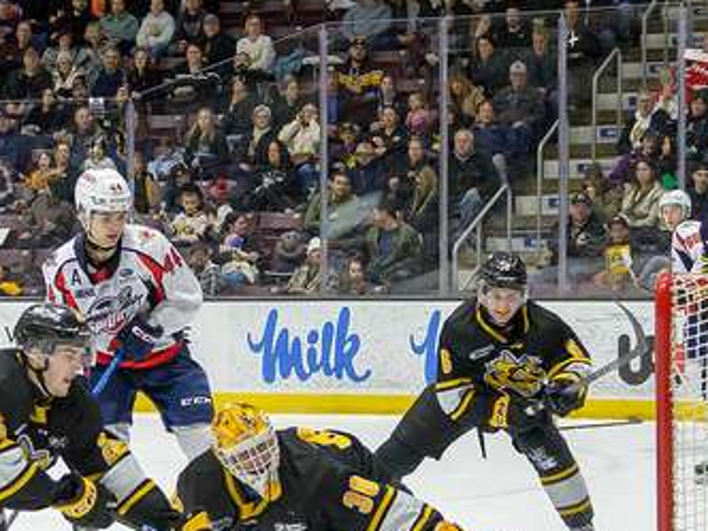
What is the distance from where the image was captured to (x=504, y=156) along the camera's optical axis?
1079 centimetres

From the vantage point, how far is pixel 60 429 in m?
4.48

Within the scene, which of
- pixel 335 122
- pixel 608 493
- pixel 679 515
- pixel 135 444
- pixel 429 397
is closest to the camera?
pixel 679 515

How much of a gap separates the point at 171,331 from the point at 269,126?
5547mm

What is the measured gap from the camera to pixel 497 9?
13.2 meters

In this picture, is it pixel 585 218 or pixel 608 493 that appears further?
pixel 585 218

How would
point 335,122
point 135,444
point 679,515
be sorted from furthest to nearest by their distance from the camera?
point 335,122 > point 135,444 > point 679,515

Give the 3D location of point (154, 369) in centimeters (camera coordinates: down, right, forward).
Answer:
(35, -66, 603)

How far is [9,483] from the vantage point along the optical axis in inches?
166

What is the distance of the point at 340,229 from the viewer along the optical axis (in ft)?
36.3

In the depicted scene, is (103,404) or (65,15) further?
(65,15)

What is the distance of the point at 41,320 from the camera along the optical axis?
4.27 m

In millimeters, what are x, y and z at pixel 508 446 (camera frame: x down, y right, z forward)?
(907, 774, 9104)

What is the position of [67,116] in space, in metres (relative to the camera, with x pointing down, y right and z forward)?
(-0.97, -1.87, 11.94)

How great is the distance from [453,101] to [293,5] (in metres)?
4.14

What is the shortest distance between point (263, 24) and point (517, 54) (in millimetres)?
4363

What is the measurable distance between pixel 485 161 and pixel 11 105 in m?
3.22

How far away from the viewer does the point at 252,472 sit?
4415 mm

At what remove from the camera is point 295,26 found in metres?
14.6

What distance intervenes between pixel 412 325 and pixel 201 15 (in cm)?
432

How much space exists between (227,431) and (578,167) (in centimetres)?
651

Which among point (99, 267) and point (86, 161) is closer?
point (99, 267)

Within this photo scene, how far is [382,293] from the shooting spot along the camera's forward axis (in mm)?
10958
